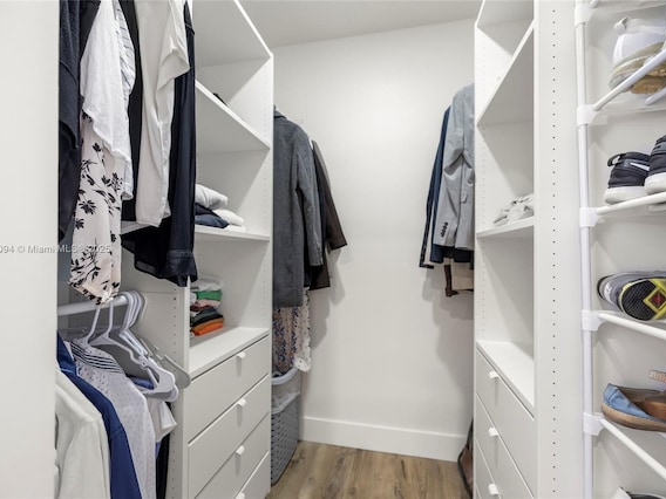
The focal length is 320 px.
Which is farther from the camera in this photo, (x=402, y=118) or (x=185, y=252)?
(x=402, y=118)

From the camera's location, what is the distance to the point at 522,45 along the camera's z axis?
0.82 metres

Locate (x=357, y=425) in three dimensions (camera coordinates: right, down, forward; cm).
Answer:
(14, 100, 181)

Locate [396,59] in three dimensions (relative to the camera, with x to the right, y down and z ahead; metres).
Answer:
(0.36, -1.07, 1.81)

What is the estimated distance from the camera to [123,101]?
0.63m

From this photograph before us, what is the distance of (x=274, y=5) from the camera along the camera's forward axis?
1.65 metres

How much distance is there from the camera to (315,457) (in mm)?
1716

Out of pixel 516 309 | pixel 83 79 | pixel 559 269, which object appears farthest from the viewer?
pixel 516 309

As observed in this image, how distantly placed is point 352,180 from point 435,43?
2.83 ft

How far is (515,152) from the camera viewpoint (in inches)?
49.2

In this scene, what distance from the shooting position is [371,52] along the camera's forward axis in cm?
184

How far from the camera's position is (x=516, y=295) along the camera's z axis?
4.09 feet

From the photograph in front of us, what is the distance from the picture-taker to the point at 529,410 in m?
0.75

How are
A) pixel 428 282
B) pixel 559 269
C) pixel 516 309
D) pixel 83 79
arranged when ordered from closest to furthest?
pixel 83 79 → pixel 559 269 → pixel 516 309 → pixel 428 282

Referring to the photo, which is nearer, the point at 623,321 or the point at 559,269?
the point at 623,321

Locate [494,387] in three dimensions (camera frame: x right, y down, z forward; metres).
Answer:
(0.52, 0.44, 1.03)

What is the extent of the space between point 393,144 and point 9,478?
1.82 m

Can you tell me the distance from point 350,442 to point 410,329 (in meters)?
0.73

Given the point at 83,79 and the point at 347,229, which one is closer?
the point at 83,79

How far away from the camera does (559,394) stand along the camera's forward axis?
0.70 metres

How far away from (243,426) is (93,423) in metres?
0.74

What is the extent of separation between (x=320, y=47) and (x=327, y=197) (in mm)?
926

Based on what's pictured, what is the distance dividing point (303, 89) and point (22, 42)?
1780mm
